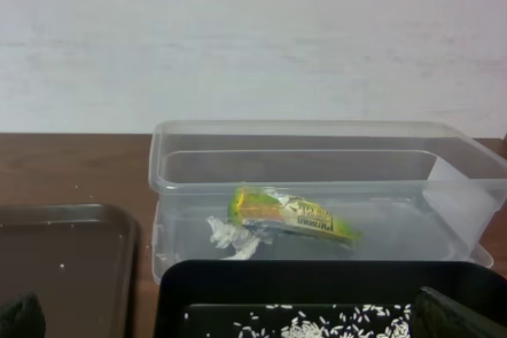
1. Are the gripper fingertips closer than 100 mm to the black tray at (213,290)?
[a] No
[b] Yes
a
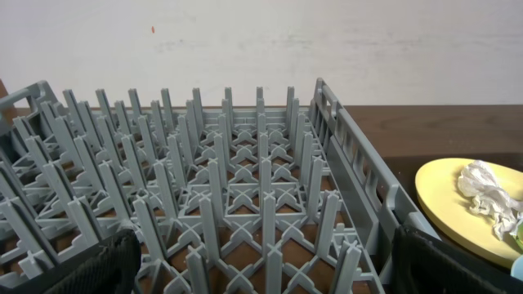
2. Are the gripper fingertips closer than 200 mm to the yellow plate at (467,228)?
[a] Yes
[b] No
b
